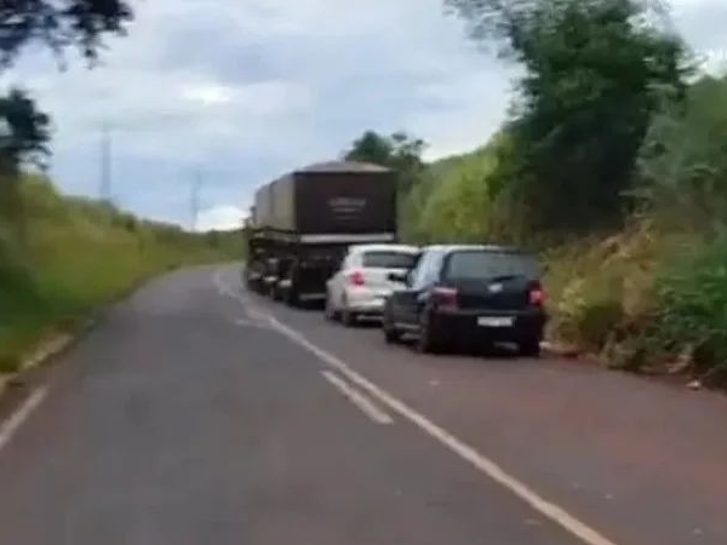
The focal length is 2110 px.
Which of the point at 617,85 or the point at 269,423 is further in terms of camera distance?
the point at 617,85

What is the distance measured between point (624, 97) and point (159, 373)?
59.0 feet

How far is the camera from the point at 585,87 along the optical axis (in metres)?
41.8

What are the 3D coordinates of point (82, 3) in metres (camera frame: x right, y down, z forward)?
(-5.28, -5.08, 39.80)

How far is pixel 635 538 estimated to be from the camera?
1190cm

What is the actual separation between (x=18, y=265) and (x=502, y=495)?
122 feet

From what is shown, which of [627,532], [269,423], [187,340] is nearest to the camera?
[627,532]

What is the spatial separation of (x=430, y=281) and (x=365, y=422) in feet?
37.5

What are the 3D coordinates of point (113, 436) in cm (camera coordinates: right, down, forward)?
(-217, 143, 1834)

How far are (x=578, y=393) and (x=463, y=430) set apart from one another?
493 centimetres

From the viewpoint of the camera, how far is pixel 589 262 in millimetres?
35002

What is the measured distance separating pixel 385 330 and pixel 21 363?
8630 millimetres

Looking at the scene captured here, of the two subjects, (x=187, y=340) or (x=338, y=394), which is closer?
(x=338, y=394)

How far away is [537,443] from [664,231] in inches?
593

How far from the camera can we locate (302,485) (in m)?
14.6

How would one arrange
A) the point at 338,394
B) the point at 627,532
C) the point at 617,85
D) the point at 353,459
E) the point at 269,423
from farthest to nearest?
the point at 617,85
the point at 338,394
the point at 269,423
the point at 353,459
the point at 627,532

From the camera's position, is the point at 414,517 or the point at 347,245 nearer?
the point at 414,517

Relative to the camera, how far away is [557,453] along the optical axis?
16.6 m

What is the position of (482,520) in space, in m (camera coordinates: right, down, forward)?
(0.72, 1.49, 12.73)

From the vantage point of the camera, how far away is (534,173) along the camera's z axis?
43.6 meters

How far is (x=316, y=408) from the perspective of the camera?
21011 mm

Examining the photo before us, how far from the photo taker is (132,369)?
27.6 metres

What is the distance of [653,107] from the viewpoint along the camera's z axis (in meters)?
41.2
